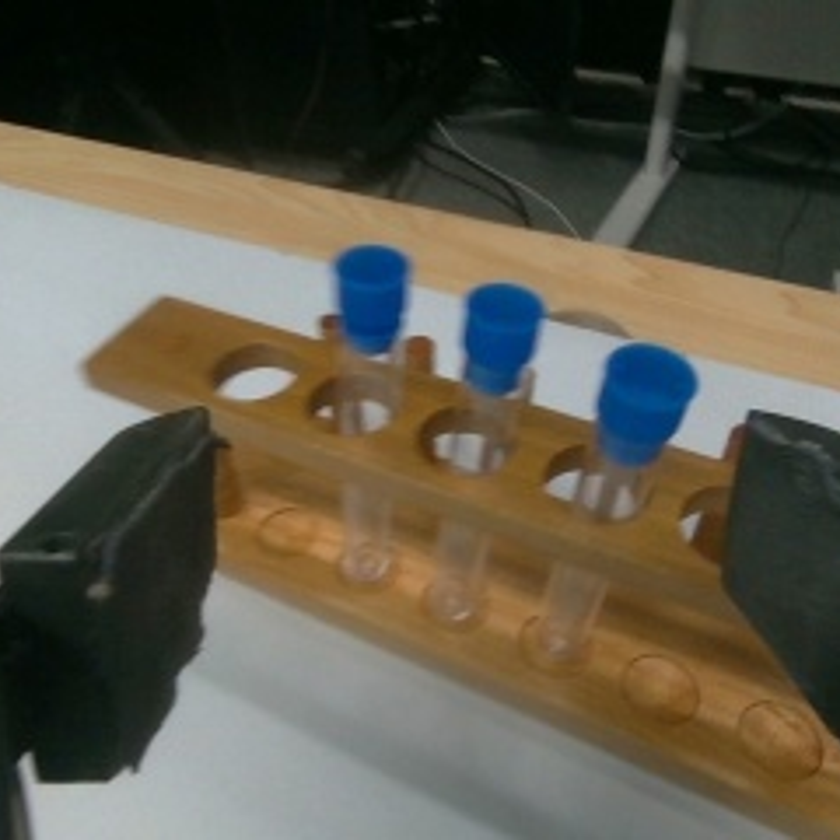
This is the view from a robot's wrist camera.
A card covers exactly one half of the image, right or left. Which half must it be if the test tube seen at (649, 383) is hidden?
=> Right.
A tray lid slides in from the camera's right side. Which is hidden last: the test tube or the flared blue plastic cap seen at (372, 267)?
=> The flared blue plastic cap.
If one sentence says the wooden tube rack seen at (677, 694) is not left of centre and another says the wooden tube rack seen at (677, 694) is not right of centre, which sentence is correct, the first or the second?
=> The first.
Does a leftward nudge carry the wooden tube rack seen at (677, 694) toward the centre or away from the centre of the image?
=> Toward the centre.
